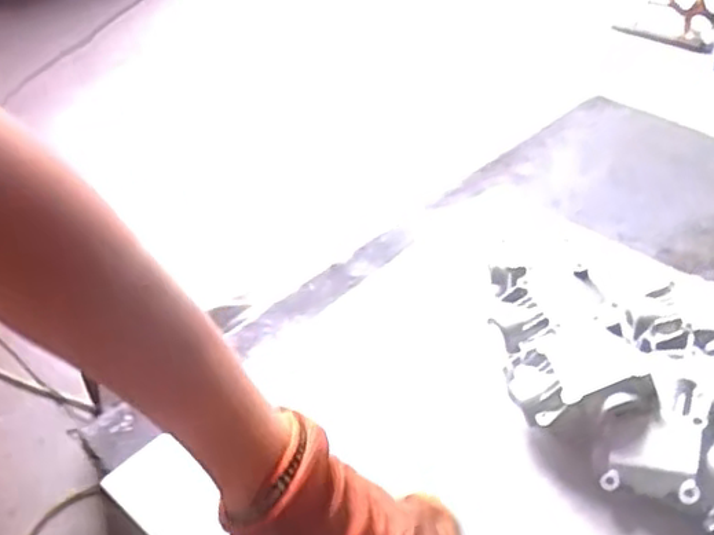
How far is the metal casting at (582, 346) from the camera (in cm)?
104.4
